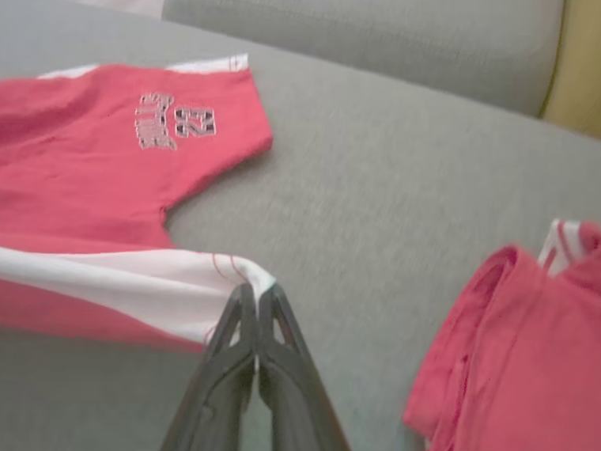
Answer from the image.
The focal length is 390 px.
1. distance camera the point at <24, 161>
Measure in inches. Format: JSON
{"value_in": 10.4}
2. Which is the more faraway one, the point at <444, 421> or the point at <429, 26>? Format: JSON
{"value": "point at <429, 26>"}
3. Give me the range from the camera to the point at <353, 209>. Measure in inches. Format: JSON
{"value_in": 10.8}
